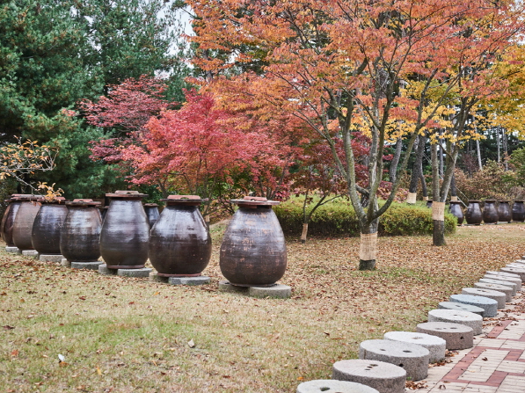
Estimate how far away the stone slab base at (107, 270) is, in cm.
960.9
